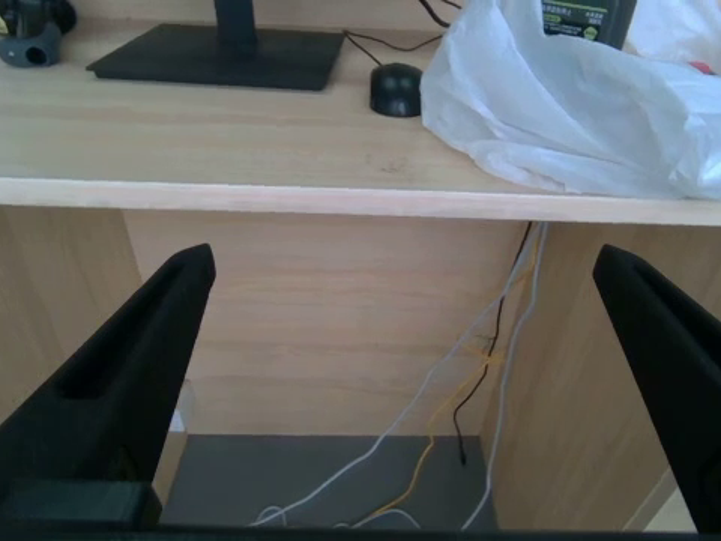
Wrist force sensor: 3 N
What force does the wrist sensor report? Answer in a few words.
3 N
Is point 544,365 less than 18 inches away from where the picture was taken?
Nope
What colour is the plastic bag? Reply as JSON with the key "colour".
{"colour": "white"}
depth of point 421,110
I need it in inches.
15.8 inches
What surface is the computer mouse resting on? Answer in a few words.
A light wooden desk
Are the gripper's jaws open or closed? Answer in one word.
Open
